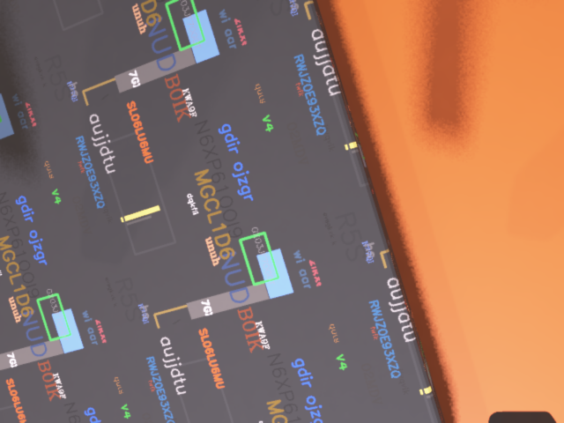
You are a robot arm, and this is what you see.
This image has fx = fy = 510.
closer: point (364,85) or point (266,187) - Point (266,187).
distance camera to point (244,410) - 145 mm.
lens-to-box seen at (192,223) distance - 143 mm.
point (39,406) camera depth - 159 mm.
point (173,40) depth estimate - 139 mm.
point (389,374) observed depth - 136 mm.
